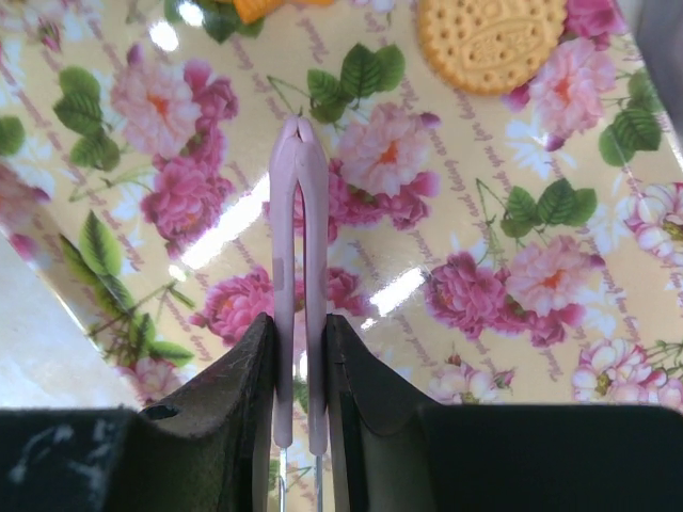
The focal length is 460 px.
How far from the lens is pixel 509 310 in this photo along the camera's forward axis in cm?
18.4

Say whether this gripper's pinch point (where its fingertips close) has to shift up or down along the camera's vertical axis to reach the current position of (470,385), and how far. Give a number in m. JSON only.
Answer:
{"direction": "down", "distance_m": 0.032}

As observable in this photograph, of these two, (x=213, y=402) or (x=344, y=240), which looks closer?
(x=213, y=402)

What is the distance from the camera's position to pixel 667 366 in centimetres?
19.5

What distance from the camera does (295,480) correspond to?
0.650 ft

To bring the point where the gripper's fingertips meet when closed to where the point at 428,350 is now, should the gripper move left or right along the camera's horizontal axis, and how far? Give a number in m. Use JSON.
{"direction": "right", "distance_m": 0.046}

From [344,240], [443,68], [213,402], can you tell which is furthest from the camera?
[344,240]

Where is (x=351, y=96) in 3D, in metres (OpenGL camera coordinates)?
(0.003, 0.056, -0.162)

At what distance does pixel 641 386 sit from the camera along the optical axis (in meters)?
0.20

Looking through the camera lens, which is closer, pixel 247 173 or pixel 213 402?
pixel 213 402

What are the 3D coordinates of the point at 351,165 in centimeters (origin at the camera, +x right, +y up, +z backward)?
(0.3, 3.3, -16.8)

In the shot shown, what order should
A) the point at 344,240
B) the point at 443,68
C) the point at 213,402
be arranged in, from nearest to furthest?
the point at 213,402
the point at 443,68
the point at 344,240

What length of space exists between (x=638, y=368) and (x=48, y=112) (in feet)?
0.82

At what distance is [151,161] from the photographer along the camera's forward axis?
0.539 feet

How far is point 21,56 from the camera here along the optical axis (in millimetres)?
155

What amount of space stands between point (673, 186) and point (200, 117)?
0.17 meters

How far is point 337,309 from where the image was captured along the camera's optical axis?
0.591 feet

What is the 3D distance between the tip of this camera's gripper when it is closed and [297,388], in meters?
0.05

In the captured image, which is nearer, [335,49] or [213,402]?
[213,402]

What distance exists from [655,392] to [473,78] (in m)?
0.15

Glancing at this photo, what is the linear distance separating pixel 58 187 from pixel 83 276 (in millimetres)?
35

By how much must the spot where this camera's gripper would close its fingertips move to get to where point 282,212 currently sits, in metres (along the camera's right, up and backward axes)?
(-0.006, 0.035, 0.009)

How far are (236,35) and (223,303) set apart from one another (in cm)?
9.7

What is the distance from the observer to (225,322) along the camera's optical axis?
17.9 centimetres

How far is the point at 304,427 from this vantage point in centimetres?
19.2

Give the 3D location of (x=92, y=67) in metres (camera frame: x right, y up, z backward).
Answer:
(-0.087, 0.066, -0.156)

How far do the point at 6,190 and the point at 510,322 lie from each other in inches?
7.70
